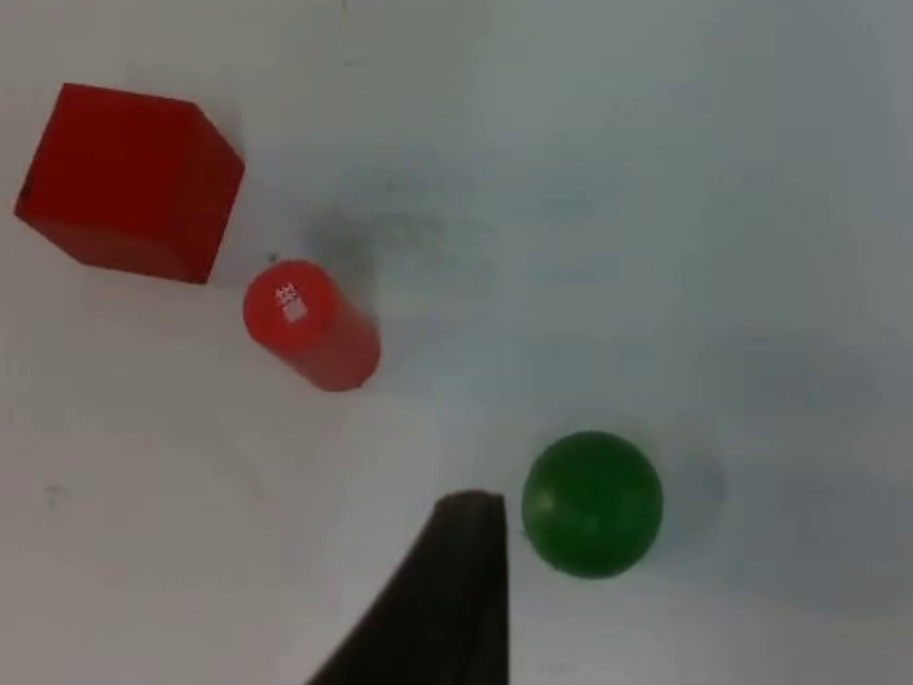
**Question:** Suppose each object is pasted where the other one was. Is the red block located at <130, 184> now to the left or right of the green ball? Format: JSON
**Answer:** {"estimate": "right"}

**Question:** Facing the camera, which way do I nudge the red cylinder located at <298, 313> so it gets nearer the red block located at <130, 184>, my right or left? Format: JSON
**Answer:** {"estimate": "right"}

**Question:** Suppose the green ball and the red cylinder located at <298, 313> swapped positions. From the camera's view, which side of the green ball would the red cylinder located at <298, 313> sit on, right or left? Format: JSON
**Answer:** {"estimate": "right"}

